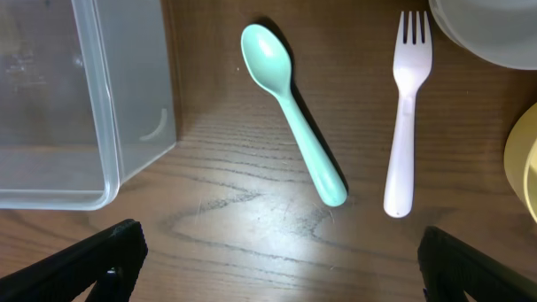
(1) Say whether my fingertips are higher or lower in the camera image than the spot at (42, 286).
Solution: Higher.
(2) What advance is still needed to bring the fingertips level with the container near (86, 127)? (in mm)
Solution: 177 mm.
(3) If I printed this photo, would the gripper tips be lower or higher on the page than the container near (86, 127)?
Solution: Lower.
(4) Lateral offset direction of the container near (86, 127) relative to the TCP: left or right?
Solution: Left.
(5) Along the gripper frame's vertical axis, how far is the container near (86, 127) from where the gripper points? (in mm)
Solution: 29 mm down.
